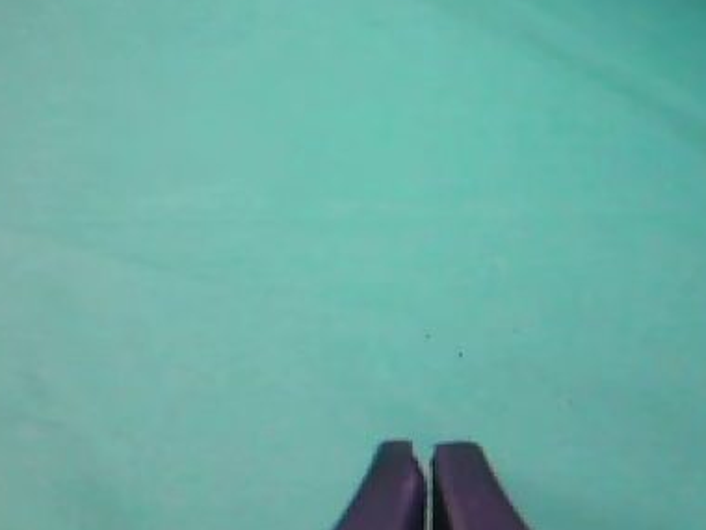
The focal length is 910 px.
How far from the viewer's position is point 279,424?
11.77 inches

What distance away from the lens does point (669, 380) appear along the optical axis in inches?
11.91

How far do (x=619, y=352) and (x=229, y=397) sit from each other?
0.440 feet

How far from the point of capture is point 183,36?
19.24 inches

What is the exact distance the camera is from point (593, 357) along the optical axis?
311 mm

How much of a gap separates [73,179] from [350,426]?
17.9 centimetres

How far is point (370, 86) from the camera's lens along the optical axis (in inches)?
17.50

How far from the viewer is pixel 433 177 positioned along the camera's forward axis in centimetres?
38.9

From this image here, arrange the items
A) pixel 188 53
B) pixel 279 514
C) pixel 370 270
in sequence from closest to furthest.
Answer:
pixel 279 514 → pixel 370 270 → pixel 188 53

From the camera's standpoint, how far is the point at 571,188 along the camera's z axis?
1.243 ft

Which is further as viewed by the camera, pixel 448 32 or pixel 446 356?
pixel 448 32

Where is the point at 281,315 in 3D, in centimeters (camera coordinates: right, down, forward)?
(-2.6, 1.8, 33.5)

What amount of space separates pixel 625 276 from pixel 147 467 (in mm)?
183

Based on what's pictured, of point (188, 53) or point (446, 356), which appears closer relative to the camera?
point (446, 356)

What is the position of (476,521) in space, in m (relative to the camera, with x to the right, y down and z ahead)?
(0.013, 0.026, 0.093)

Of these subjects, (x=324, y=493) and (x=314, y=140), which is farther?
(x=314, y=140)

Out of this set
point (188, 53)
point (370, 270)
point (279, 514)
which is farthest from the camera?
point (188, 53)

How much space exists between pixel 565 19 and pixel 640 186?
0.148m

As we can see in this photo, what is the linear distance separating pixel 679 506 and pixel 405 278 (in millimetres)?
128

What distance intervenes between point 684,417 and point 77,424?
7.72 inches

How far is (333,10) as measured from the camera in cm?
50.4

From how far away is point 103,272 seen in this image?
35.6cm

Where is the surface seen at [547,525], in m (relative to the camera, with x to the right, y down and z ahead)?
(0.057, 0.076, 0.268)
